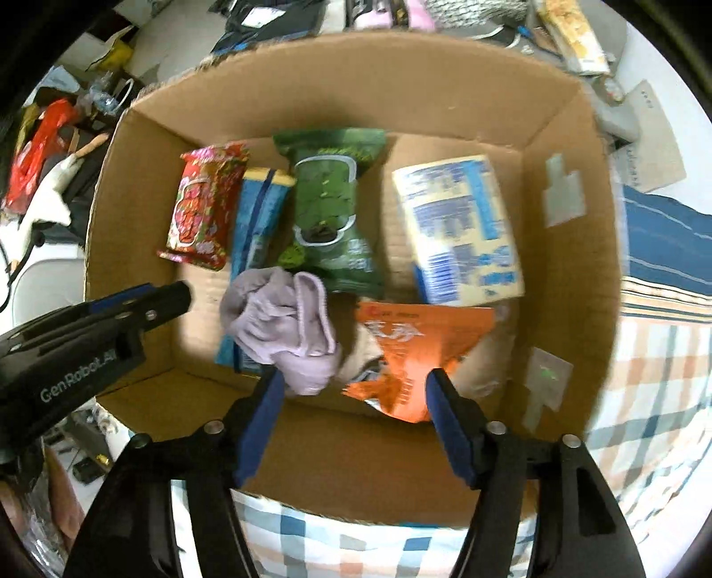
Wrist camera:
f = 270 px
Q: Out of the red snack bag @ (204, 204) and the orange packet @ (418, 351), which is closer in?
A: orange packet
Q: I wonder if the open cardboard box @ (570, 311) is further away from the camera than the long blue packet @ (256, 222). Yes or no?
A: no
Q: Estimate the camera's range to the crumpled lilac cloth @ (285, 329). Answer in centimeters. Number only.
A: 15.4
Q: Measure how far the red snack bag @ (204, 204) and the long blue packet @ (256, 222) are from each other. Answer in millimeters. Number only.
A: 54
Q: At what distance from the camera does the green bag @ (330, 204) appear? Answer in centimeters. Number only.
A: 15.9
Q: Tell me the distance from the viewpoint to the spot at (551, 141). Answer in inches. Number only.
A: 5.1
